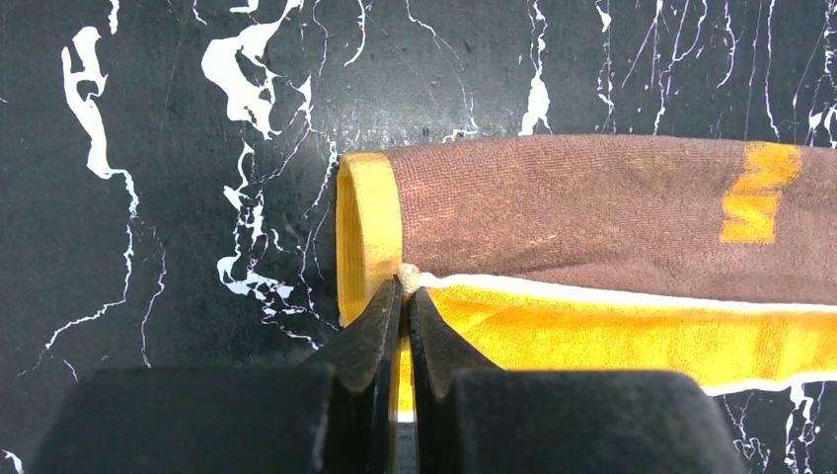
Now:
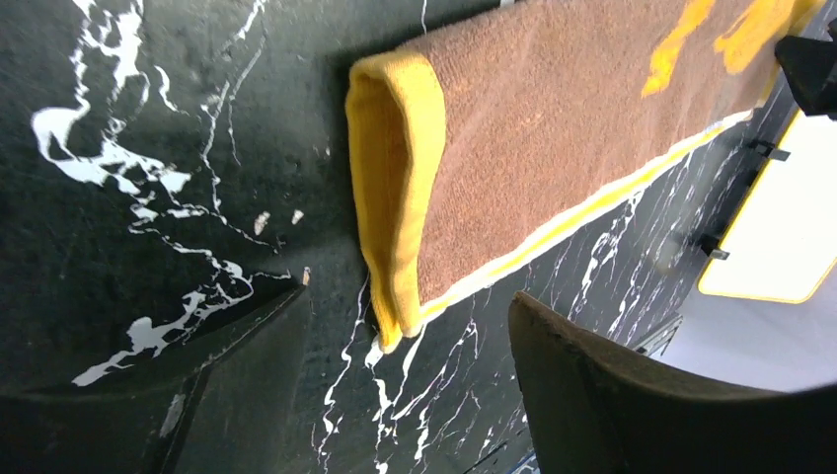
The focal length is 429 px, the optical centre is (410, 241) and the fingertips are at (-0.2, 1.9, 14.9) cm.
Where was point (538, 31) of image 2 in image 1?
[534, 157]
